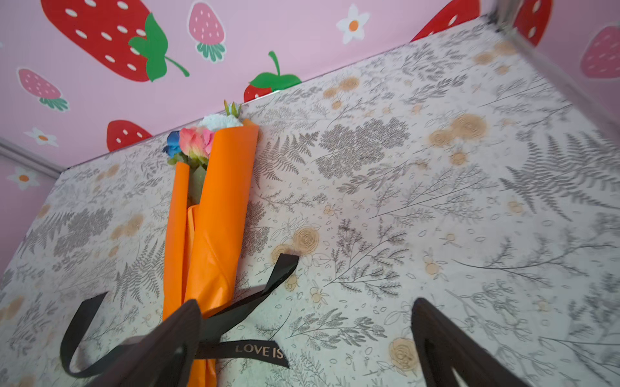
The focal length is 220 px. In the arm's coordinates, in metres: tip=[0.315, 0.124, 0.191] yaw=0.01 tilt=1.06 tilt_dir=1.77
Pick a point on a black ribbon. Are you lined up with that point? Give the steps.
Black ribbon: pixel (259, 350)
Going straight down, the gripper lands at: (355, 325)
Offset right in the picture ~ -0.110 m
Offset up in the picture ~ -0.022 m
Picture right, in the arm's axes = (cos(yaw), sin(yaw)) = (cos(0.01), sin(0.01)) = (1.000, 0.010)
Picture up, in the arm's axes = (-sin(yaw), cos(yaw)) = (-0.010, 1.000)
Move = offset right * picture right + offset up * picture up = -0.110 * (1.000, 0.010) + (-0.022) * (-0.010, 1.000) = (-0.110, -0.023) m
Target = tip + move = (0.315, 0.124) + (-0.110, -0.023) = (0.205, 0.101) m
Length of the move = sqrt((-0.110)**2 + (-0.023)**2) = 0.112 m
Lined up (within 0.02 m)? 0.112 >= 0.02, so no
